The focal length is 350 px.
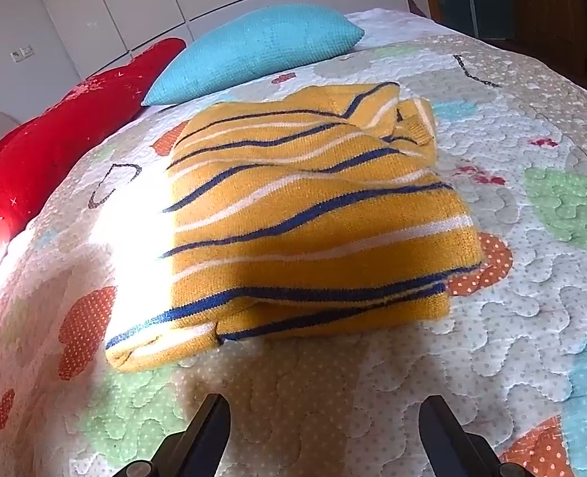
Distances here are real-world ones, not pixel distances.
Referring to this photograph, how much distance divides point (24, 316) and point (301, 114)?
1.237 ft

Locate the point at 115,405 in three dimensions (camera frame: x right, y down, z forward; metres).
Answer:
(-0.115, 0.097, 0.182)

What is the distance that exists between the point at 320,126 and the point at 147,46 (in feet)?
7.669

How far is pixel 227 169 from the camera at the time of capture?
20.1cm

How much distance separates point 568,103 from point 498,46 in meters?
2.866

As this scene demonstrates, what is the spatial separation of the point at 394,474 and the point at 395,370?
4.8cm

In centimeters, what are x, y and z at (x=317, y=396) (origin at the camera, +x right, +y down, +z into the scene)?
(1.1, 7.3, 15.2)

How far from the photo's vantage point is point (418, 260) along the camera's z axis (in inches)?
5.42

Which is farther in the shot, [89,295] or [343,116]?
[89,295]

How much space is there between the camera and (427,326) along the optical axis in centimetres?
16.0

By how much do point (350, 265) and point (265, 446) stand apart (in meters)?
0.092

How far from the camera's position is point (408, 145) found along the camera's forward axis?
22.2 centimetres

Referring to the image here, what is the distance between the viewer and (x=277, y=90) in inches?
20.85

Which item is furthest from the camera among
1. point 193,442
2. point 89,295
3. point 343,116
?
point 89,295

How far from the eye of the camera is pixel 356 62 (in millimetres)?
509

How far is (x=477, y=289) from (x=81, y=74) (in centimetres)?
274.7

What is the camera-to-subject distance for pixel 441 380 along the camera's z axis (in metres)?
0.137

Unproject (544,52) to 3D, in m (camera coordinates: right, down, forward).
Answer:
(1.846, -1.584, 1.958)

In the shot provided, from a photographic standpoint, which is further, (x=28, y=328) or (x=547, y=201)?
(x=28, y=328)

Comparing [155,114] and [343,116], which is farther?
[155,114]

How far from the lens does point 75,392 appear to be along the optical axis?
20.5cm

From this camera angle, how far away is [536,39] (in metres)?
2.004

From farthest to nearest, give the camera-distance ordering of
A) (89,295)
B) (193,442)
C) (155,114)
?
(155,114), (89,295), (193,442)
